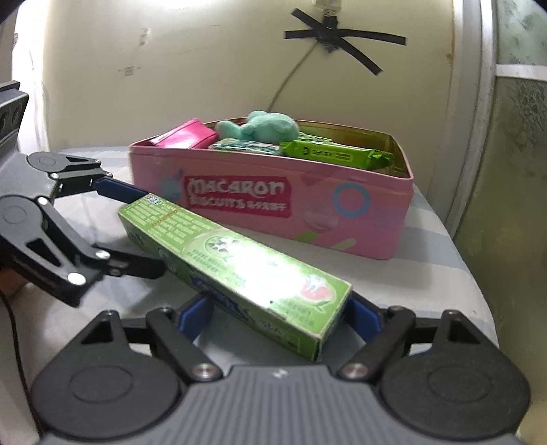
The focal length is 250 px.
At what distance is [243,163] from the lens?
0.630 ft

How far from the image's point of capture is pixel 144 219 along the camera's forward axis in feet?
0.53

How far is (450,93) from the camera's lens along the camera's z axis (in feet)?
1.11

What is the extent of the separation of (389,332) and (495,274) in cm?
33.5

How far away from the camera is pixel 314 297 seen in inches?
4.37

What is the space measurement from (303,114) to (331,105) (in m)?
0.06

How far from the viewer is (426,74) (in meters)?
0.33

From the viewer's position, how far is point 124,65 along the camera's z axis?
1.408ft

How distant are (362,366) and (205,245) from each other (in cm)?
10.5

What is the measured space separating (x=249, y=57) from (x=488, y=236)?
531 millimetres

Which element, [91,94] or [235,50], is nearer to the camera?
[235,50]

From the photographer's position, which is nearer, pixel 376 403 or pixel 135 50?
pixel 376 403

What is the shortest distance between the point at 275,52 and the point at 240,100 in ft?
0.40

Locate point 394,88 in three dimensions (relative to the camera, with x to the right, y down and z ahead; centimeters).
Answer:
(21.6, -28.8, 36.9)

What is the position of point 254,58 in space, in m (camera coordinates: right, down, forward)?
(-0.044, -0.360, 0.396)

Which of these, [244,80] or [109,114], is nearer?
[244,80]

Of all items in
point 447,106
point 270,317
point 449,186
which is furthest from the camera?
point 449,186

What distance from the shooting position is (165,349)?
0.07 meters

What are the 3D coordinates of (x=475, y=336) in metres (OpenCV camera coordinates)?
(0.070, 0.032, 0.066)

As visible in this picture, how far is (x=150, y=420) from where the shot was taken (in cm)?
4.0

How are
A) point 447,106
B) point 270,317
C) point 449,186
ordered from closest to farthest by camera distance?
1. point 270,317
2. point 447,106
3. point 449,186

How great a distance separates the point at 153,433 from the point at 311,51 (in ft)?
1.71

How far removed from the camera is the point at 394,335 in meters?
0.07
